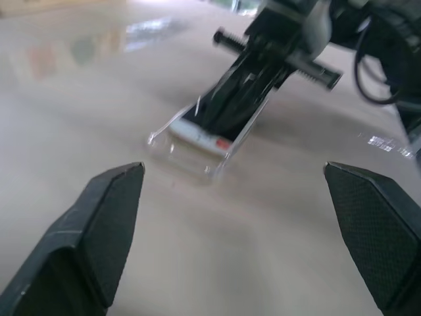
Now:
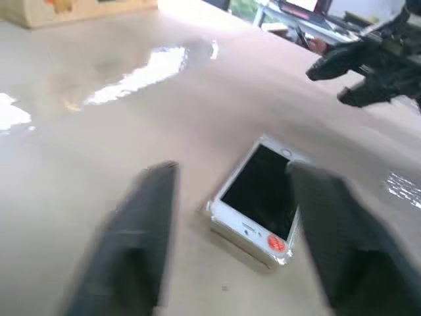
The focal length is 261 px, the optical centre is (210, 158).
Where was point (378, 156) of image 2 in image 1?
[329, 98]
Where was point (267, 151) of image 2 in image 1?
hidden
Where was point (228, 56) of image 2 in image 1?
[195, 30]
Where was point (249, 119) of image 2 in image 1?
[210, 73]
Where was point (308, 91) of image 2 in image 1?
hidden
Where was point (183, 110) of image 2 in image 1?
[150, 68]
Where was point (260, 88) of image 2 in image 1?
[222, 52]
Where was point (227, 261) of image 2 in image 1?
[181, 157]
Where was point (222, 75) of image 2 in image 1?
[187, 44]
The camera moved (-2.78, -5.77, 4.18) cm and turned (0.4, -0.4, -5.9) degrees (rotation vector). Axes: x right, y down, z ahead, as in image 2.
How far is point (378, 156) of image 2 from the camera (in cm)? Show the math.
In image 1: (329, 98)
Lens distortion: small
Corrected for the turn = (329, 98) rotated by (-0.4, 0.4, 5.9) degrees = (336, 112)
Disparity in y = 112 - 156 = -44 px
Pixels from centre = 112 - 158 = -46 px
Depth = (focal length * move down - pixels from centre * move ahead) / disparity = (261 * (-5.77) - (-46) * 4.18) / (-44) = (-1505.97 - (-192.28)) / (-44) = -1313.69 / (-44) = 29.9 cm
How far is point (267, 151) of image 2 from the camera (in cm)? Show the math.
In image 1: hidden, so can't triangulate
Depth by eye ≈ 22.5 cm
